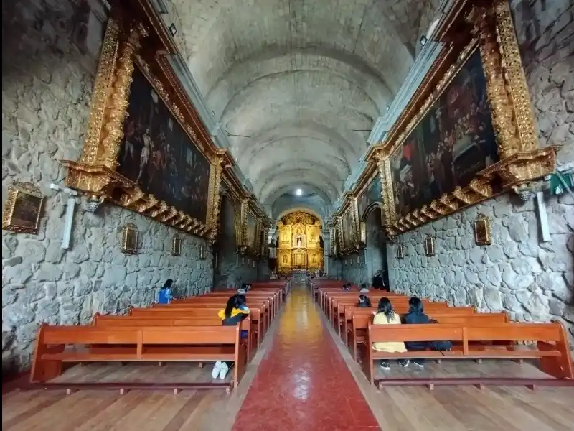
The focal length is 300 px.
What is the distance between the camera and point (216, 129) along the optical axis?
35.0 ft

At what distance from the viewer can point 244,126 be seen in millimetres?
13663

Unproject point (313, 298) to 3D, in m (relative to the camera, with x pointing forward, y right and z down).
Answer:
(13.58, 1.21, 3.80)

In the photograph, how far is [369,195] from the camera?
44.1 feet

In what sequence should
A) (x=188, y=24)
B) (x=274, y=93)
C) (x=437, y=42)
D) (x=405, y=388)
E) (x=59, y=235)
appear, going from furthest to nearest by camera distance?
(x=274, y=93) → (x=188, y=24) → (x=437, y=42) → (x=59, y=235) → (x=405, y=388)

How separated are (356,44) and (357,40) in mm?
155

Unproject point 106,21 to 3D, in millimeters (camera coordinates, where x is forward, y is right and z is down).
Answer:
(5070, -3074, -3309)

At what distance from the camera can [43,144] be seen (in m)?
3.82

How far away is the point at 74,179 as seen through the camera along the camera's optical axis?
425 cm

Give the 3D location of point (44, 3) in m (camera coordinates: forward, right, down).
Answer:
(3.90, -3.18, -2.78)

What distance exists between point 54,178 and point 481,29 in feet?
22.8

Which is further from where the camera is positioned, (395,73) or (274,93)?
(274,93)

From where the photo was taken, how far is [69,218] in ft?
13.7

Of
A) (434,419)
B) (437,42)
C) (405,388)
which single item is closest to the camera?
(434,419)

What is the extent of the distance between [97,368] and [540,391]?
5.23 metres

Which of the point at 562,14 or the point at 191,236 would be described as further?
the point at 191,236

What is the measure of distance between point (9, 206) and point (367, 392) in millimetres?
4415

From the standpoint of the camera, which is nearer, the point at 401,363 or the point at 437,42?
the point at 401,363

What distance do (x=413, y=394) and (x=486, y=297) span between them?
9.92 feet

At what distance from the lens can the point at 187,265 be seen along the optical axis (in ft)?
28.9

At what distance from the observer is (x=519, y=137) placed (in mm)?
4197

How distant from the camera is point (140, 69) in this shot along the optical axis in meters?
6.03

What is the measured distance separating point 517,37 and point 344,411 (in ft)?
18.4
